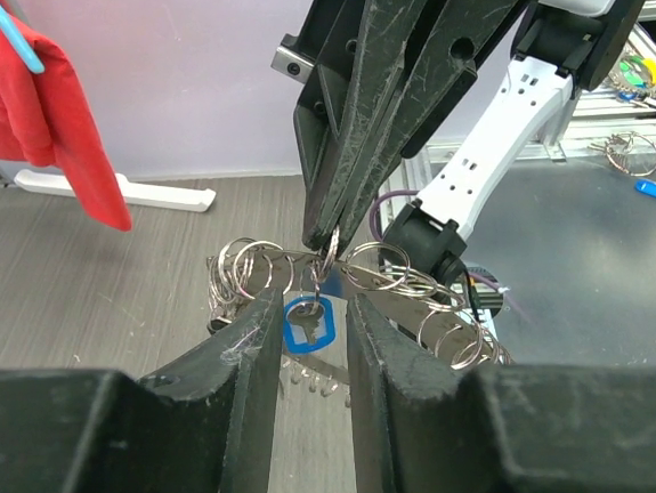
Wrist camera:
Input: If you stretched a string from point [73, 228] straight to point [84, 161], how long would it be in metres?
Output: 0.293 m.
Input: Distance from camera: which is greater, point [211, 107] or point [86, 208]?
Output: Point [211, 107].
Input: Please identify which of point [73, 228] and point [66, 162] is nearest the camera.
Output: Point [66, 162].
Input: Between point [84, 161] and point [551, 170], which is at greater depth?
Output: Point [551, 170].
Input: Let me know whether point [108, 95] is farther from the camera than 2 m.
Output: No.
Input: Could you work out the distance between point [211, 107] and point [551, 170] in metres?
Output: 0.559 m.
